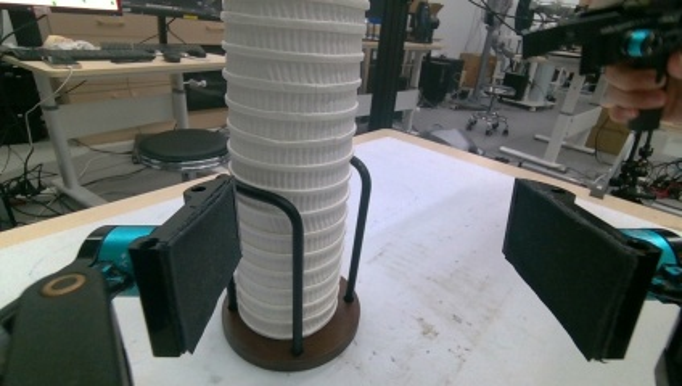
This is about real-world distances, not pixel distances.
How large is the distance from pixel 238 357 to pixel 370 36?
7.658ft

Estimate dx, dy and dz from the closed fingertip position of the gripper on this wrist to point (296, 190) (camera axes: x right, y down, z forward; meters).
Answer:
(-0.034, -0.009, 0.080)

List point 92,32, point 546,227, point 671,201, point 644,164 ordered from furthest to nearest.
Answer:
point 671,201, point 92,32, point 644,164, point 546,227

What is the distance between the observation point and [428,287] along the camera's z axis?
0.324m

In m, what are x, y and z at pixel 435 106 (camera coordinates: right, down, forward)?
(1.084, -0.991, 4.031)

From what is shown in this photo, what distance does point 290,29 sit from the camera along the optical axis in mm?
160

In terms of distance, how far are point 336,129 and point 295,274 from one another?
0.087 m

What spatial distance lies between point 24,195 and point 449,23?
14.498ft

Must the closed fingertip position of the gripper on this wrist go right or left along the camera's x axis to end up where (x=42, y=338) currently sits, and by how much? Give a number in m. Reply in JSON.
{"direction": "left", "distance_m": 0.049}

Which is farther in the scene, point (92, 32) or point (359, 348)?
point (92, 32)

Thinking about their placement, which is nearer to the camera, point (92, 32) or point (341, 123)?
point (341, 123)

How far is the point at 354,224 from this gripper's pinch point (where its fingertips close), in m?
0.301

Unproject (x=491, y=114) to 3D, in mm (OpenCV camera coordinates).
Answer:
(1515, -785, 3514)

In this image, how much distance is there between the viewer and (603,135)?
2.920 meters

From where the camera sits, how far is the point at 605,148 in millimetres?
2940

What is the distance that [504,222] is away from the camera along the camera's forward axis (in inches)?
17.57

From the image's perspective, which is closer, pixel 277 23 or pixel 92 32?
pixel 277 23

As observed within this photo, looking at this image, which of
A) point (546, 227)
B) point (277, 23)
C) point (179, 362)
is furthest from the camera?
point (179, 362)

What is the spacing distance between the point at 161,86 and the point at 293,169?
224.2 cm

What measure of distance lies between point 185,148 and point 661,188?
9.331ft

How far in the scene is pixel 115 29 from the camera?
1967 mm

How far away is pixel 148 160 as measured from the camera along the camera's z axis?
43.60 inches

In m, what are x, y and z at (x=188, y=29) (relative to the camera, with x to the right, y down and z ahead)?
(-1.018, -1.090, 2.319)

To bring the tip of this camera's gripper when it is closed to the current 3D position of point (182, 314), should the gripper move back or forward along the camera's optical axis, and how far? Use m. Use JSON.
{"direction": "back", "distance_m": 0.049}

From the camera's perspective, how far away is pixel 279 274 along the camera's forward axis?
0.218 metres

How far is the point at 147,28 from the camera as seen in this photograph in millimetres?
2074

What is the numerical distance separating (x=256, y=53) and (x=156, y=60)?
5.028 ft
